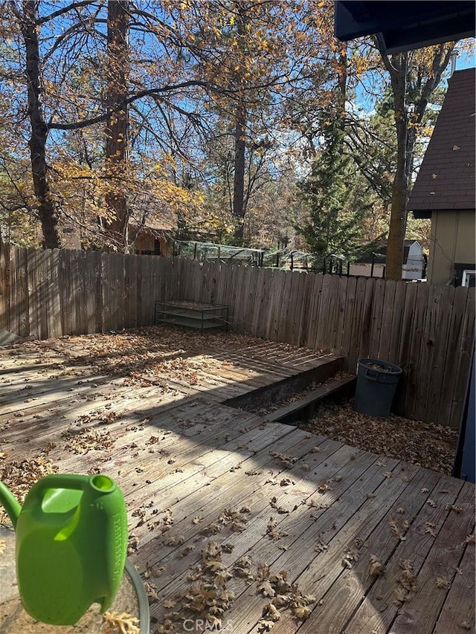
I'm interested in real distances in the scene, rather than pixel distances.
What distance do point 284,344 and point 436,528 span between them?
4498 mm

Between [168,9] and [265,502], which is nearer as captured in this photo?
[265,502]

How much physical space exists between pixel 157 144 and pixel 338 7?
751 cm

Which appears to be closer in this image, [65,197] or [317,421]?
[317,421]

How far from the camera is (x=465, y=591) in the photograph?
1.79 meters

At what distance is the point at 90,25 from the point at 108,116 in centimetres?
141

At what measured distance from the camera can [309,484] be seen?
102 inches

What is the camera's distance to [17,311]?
5.59 metres

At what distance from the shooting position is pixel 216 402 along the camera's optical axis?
3.95m

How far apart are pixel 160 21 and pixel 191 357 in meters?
5.49

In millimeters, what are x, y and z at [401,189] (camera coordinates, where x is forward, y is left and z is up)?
(7688, -3151, 2444)

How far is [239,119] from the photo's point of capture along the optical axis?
7602mm

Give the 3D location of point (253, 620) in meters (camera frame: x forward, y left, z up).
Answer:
(1.57, -0.06, -1.19)

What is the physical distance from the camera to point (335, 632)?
154 cm

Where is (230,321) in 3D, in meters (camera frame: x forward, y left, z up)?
(7.46, 0.13, -0.08)

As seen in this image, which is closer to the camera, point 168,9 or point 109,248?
point 168,9

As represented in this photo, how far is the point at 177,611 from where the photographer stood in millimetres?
1588

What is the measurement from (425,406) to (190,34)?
6735mm

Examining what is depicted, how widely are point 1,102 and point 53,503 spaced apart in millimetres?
7534

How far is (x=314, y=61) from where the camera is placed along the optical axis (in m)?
7.92

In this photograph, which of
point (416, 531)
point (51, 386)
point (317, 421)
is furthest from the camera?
point (317, 421)

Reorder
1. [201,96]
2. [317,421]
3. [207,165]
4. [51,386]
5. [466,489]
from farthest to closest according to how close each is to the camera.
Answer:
1. [207,165]
2. [201,96]
3. [317,421]
4. [51,386]
5. [466,489]

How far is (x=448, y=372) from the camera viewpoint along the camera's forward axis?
4973 millimetres
